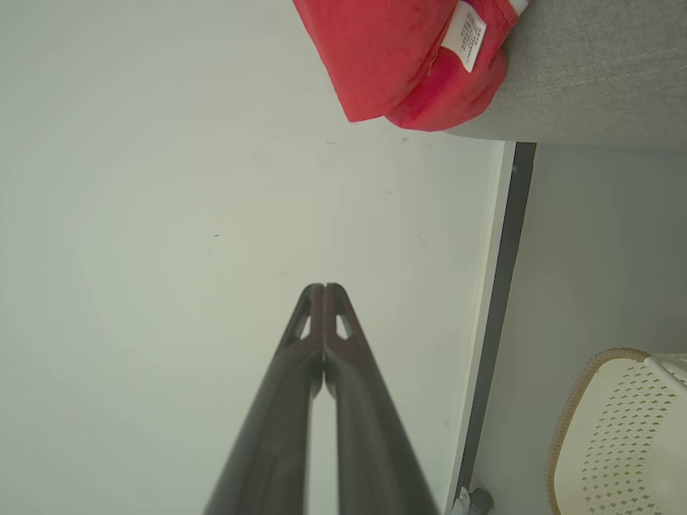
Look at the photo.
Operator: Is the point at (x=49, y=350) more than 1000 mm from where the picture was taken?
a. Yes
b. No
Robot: b
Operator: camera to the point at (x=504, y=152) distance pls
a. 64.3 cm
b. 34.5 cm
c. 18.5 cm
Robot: a
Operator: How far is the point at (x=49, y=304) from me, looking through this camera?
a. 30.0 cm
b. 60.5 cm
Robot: b
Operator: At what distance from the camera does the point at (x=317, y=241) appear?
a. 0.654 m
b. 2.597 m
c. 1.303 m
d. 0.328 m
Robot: a
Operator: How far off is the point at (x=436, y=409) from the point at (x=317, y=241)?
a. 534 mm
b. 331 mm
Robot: a
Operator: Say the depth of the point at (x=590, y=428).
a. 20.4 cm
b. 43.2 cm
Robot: b
